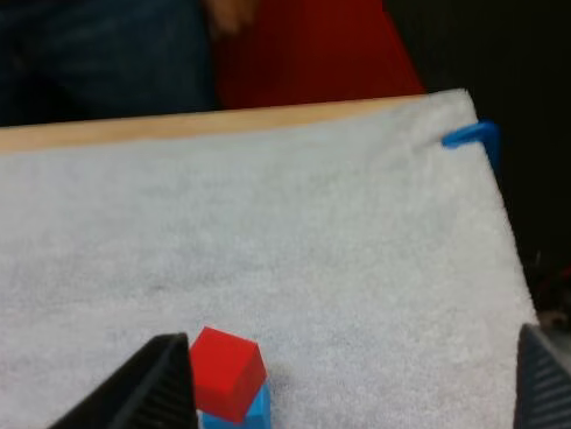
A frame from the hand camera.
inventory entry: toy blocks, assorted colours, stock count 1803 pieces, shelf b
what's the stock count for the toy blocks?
the stock count is 1803 pieces.
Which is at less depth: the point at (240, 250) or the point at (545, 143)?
the point at (240, 250)
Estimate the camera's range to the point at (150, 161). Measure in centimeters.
70.5 cm
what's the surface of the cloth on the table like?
it's a pale grey fabric with a fuzzy, slightly speckled look and a few soft wrinkles.
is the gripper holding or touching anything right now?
the left finger looks right up against the red cube, but it's hard to tell if they're actually touching, and the jaws aren't closed around anything.
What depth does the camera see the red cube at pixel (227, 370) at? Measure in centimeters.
43.4 cm
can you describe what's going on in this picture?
a gripper with dark fingers is open over a table covered in a light grey cloth, with a red cube sitting above a blue one near the left finger. a blue clip is at the far right corner of the cloth, and the wooden table edge shows along the back. behind the table it's blurry, with what looks like a person in dark blue clothing and something red.
